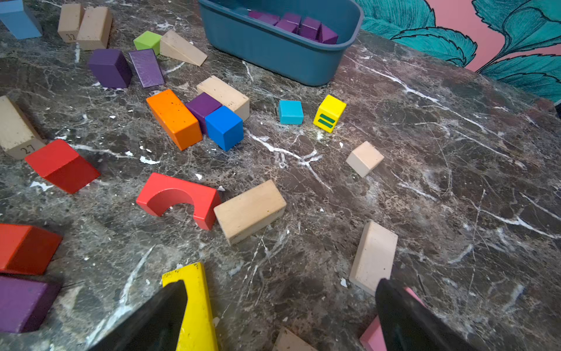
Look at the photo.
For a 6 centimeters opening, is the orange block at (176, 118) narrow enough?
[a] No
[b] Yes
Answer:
b
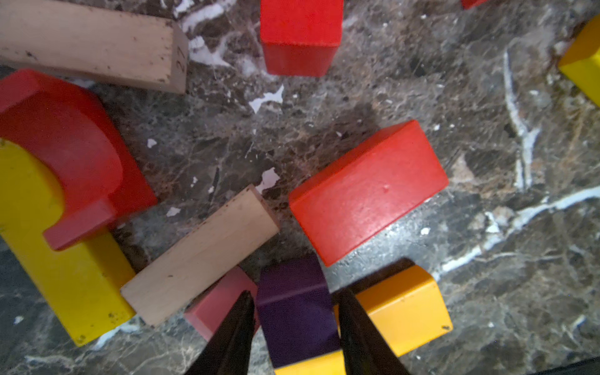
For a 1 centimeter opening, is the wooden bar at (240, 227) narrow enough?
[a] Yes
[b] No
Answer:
b
